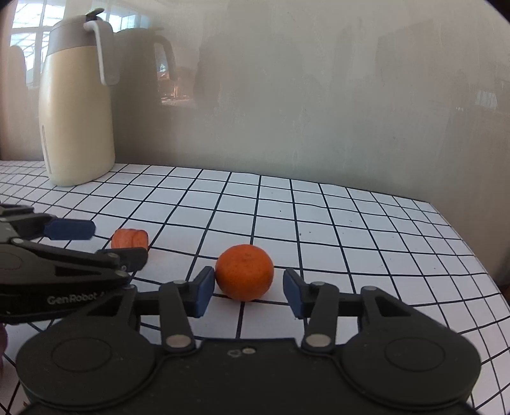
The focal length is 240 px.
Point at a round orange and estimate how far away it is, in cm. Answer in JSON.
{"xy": [244, 271], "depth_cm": 14.1}
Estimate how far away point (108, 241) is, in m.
0.212
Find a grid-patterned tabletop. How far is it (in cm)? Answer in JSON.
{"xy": [318, 223], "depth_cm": 27.7}
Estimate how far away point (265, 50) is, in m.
0.307
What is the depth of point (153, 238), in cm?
22.6
